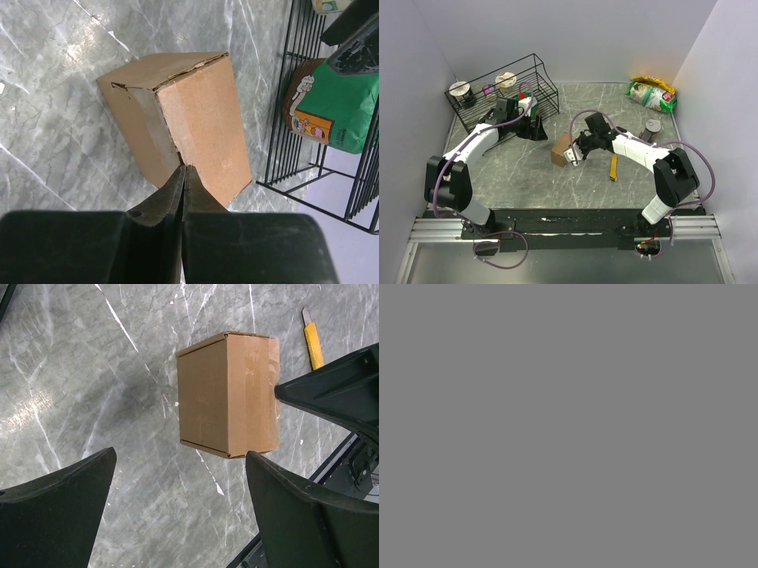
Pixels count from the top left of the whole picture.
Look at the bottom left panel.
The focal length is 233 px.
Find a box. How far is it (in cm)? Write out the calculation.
Pixel: (228, 393)
Edge pixels: (228, 331), (228, 458)
Apparent size = 458 - 331 = 127 px
True size ≈ 11.0 cm
Distance from the camera = focal length × true size / apparent size = 233 × 11.0 / 127 = 20.2 cm
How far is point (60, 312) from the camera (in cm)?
22.7
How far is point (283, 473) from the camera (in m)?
0.102
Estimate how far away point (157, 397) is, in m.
0.280
